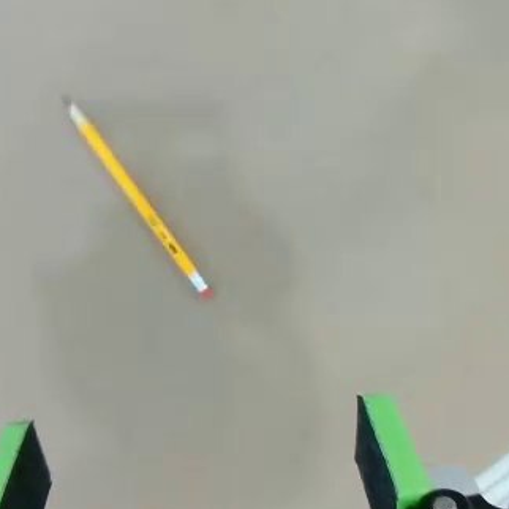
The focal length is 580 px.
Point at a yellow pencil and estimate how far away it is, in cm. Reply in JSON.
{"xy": [138, 201], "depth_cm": 36.5}
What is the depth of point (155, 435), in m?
0.40
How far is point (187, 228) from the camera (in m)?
0.37
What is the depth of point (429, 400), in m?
0.39
